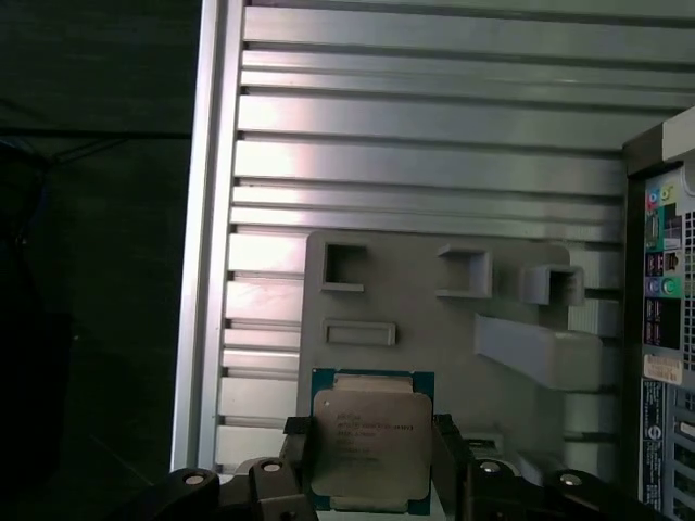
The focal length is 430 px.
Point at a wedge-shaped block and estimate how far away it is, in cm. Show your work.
Location: (538, 352)
Endpoints: (532, 380), (541, 327)
Span in the image = √((541 − 532)² + (380 − 327)²) = 54 px
Real span ≈ 2.9 cm
Depth = focal length × real span ÷ span in the image = 430 × 2.9 ÷ 54 = 23.1 cm
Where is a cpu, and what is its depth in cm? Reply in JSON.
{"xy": [371, 435], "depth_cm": 15.2}
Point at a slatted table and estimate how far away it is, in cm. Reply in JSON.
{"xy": [413, 163], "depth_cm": 36.6}
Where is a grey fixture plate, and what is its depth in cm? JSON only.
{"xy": [434, 327], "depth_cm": 35.1}
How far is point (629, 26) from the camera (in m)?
0.371
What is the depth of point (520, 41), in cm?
37.1
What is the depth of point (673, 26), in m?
0.371
